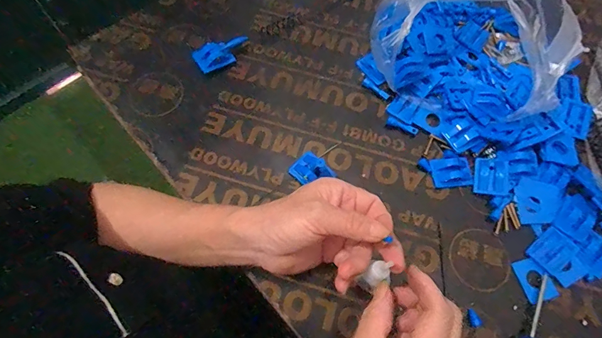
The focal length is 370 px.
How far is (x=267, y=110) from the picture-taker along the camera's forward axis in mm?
452

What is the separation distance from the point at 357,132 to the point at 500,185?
169mm

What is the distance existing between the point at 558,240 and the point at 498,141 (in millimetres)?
121

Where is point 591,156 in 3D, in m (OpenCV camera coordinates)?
(0.339, -0.015, 0.435)

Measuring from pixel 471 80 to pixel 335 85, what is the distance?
0.169 m

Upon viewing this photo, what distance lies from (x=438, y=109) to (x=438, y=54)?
8.2cm

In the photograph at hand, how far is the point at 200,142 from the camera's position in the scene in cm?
43.0

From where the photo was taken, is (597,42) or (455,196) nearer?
(455,196)

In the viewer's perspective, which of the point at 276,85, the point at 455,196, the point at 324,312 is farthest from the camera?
the point at 276,85

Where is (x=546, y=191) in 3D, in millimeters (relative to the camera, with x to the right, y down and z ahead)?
(270, 25, 409)

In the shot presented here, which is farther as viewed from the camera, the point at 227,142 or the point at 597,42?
the point at 597,42

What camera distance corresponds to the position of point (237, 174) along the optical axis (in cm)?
41.4

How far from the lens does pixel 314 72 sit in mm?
479

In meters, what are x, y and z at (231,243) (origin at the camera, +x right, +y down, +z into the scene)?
(-0.060, 0.064, 0.321)

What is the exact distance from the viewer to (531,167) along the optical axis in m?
0.418

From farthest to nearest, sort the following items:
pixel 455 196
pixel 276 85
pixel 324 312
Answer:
pixel 276 85 > pixel 455 196 > pixel 324 312

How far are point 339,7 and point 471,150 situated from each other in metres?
0.269

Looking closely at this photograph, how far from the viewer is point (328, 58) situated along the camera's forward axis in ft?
1.601

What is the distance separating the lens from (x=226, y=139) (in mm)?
433

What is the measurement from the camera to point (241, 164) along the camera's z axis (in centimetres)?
41.9

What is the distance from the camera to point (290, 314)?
36.1cm

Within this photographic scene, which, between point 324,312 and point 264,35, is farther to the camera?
point 264,35

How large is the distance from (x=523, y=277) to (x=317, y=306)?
215 mm
